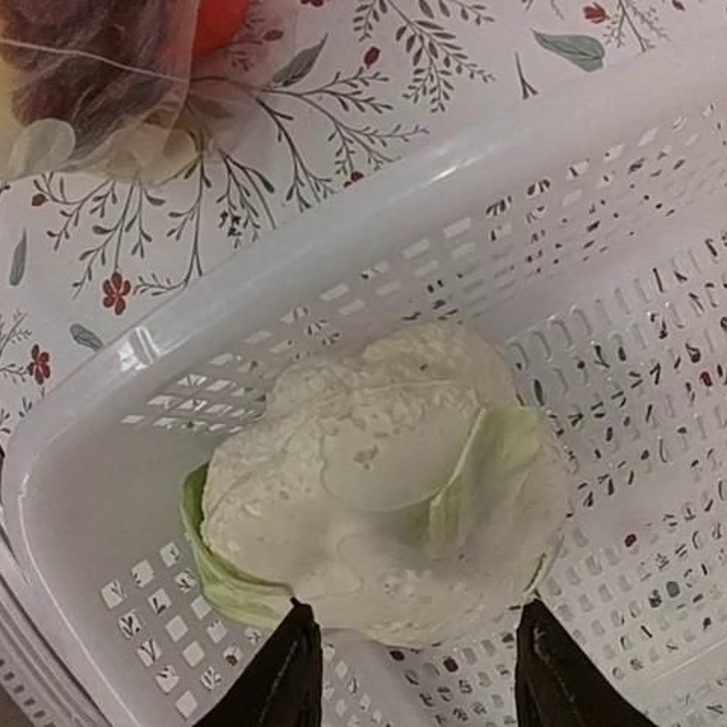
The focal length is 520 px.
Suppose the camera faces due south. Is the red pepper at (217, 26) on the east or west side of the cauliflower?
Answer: east
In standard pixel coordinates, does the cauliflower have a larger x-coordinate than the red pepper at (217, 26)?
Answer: yes
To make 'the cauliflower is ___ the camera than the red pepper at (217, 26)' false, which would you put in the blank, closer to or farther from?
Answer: farther from
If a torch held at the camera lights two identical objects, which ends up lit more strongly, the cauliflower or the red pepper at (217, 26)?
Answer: the cauliflower
